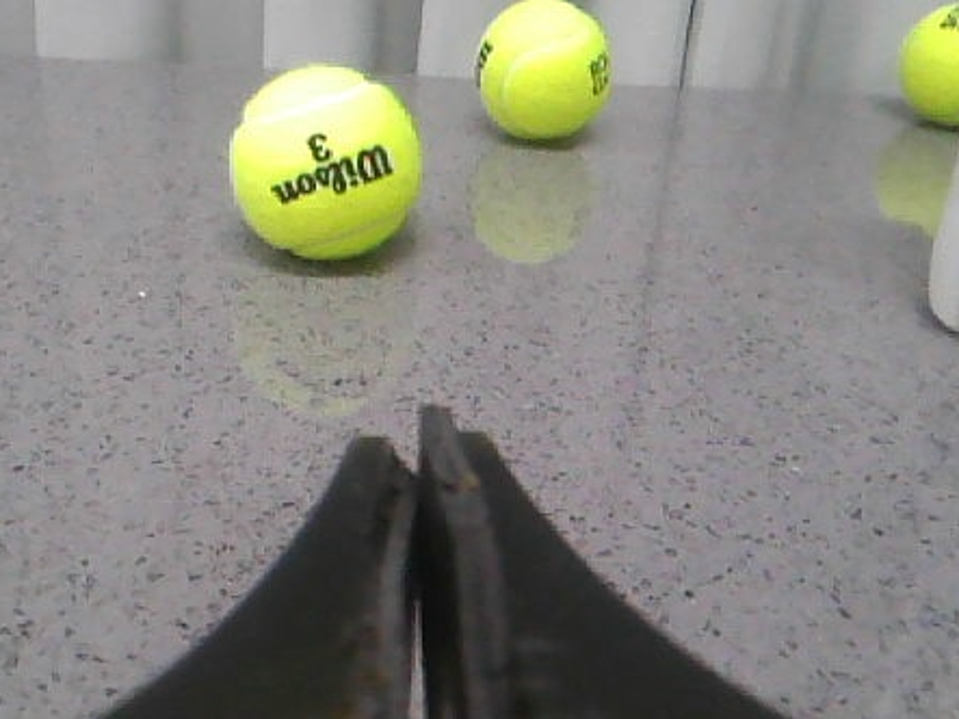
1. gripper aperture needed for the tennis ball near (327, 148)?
6.5cm
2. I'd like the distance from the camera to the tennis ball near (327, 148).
The tennis ball near (327, 148) sits about 35.4cm away.
